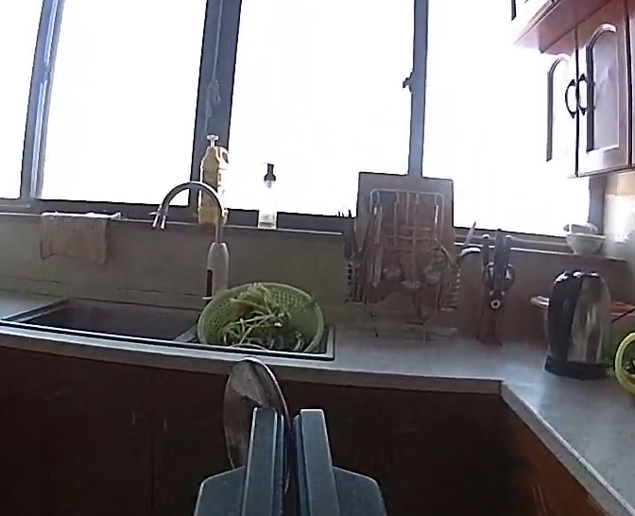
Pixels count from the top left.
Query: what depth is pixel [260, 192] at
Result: It's about 1780 mm away.
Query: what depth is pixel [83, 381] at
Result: It's about 1156 mm away.
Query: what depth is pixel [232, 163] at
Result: It's about 1824 mm away.
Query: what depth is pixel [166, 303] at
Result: It's about 1679 mm away.
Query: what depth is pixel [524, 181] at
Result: It's about 1831 mm away.
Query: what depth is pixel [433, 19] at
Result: It's about 1848 mm away.
